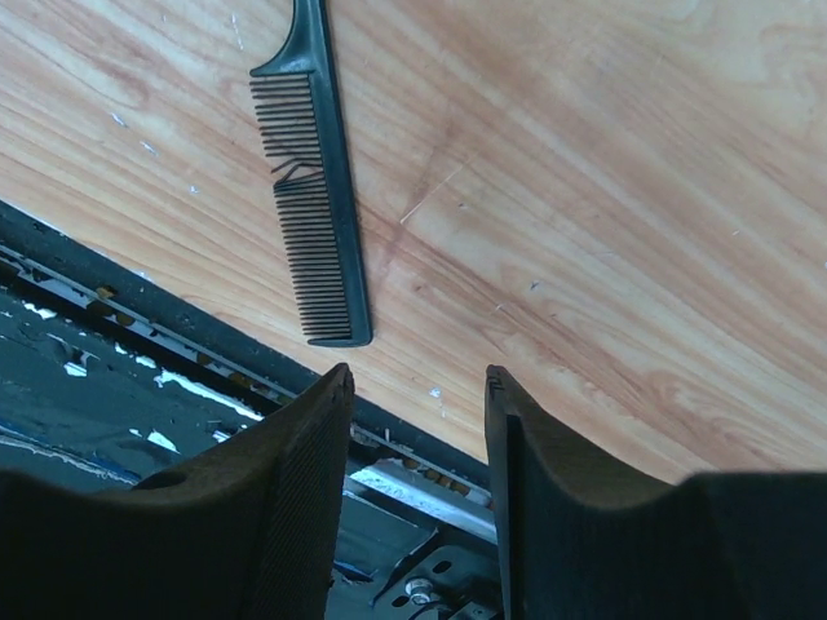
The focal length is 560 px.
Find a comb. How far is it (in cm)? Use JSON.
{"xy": [322, 220], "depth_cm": 17.7}
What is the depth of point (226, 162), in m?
0.167
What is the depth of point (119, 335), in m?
0.208
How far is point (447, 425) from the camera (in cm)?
22.6
